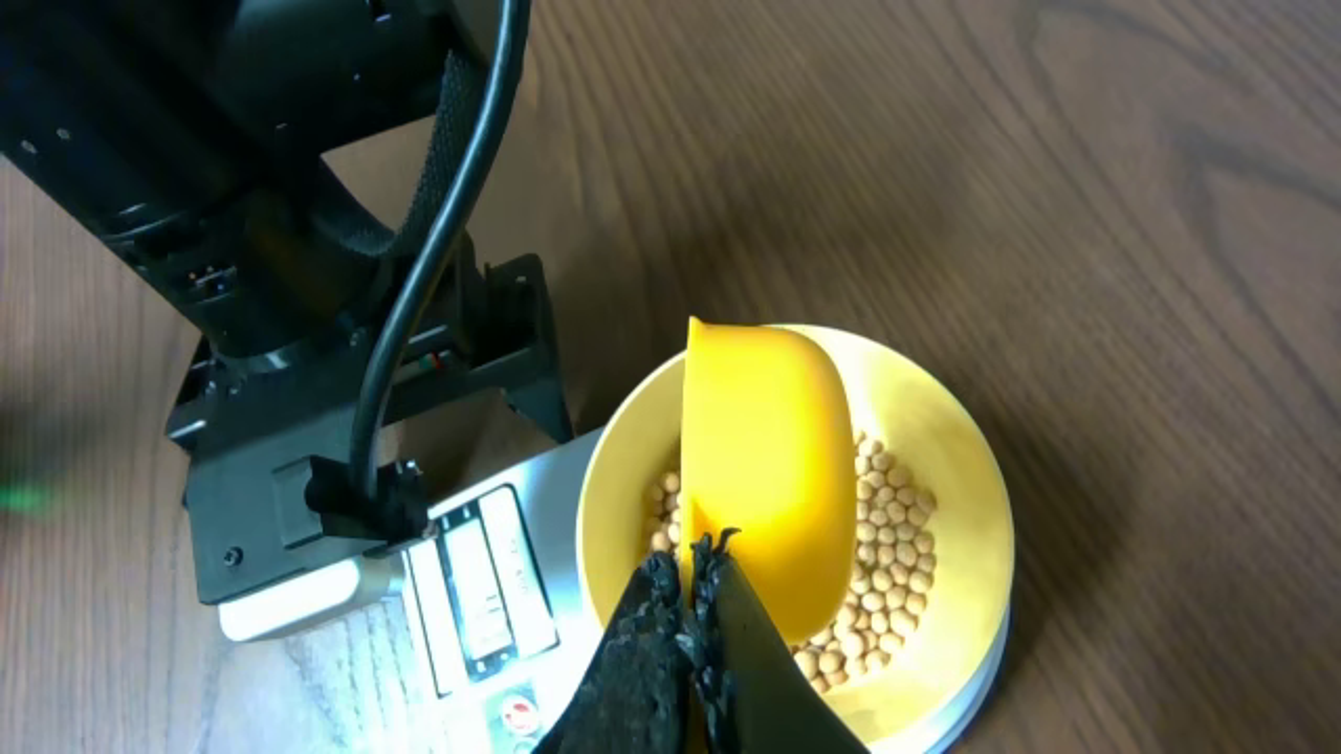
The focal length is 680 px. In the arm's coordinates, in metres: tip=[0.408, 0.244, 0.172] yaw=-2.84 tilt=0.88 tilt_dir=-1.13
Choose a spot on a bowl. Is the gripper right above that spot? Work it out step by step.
Bowl: at (906, 409)
Where the gripper would land: (745, 668)
Gap right in the image ≈ 0.056 m
Gap up in the image ≈ 0.068 m
Image right, in the arm's axes = (cos(yaw), sin(yaw)) = (cos(-2.84), sin(-2.84)) = (-0.955, -0.297)
Image up, in the arm's axes = (-sin(yaw), cos(yaw)) = (0.297, -0.955)
Move = gap right × image right + gap up × image up = 0.056 × (-0.955, -0.297) + 0.068 × (0.297, -0.955) = (-0.033, -0.082) m
Target = tip + move = (0.408, 0.244) + (-0.033, -0.082) = (0.375, 0.162) m
Distance to move = √((-0.033)² + (-0.082)²) = 0.088 m
Lined up (within 0.02 m)? 0.088 ≥ 0.02, so no
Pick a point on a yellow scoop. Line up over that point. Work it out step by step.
Yellow scoop: at (765, 432)
Where the gripper would land: (745, 668)
Gap right in the image ≈ 0.016 m
Gap up in the image ≈ 0.031 m
Image right, in the arm's axes = (cos(yaw), sin(yaw)) = (cos(-2.84), sin(-2.84)) = (-0.955, -0.297)
Image up, in the arm's axes = (-sin(yaw), cos(yaw)) = (0.297, -0.955)
Move = gap right × image right + gap up × image up = 0.016 × (-0.955, -0.297) + 0.031 × (0.297, -0.955) = (-0.006, -0.034) m
Target = tip + move = (0.408, 0.244) + (-0.006, -0.034) = (0.402, 0.210) m
Distance to move = √((-0.006)² + (-0.034)²) = 0.035 m
Lined up already (within 0.02 m)? 0.035 ≥ 0.02, so no
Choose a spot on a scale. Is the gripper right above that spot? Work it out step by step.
Scale: at (506, 631)
Where the gripper would land: (745, 668)
Gap right in the image ≈ -0.089 m
Gap up in the image ≈ 0.013 m
Image right, in the arm's axes = (cos(yaw), sin(yaw)) = (cos(-2.84), sin(-2.84)) = (-0.955, -0.297)
Image up, in the arm's axes = (-sin(yaw), cos(yaw)) = (0.297, -0.955)
Move = gap right × image right + gap up × image up = -0.089 × (-0.955, -0.297) + 0.013 × (0.297, -0.955) = (0.089, 0.014) m
Target = tip + move = (0.408, 0.244) + (0.089, 0.014) = (0.497, 0.258) m
Distance to move = √(0.089² + 0.014²) = 0.090 m
Lined up (within 0.02 m)? 0.090 ≥ 0.02, so no
